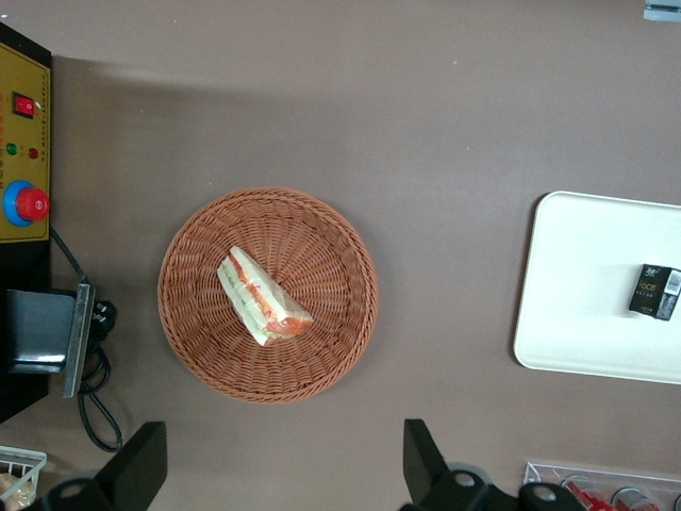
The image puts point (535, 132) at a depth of five hundred ninety-six millimetres.
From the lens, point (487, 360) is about six hundred twenty millimetres away.
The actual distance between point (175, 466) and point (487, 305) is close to five hundred thirty-three millimetres.
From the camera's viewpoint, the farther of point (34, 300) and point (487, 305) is point (487, 305).
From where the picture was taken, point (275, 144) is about five hundred ninety-one millimetres away.
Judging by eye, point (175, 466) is six hundred twenty-four millimetres from the camera.
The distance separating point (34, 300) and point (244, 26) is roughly four hundred fifty-five millimetres.
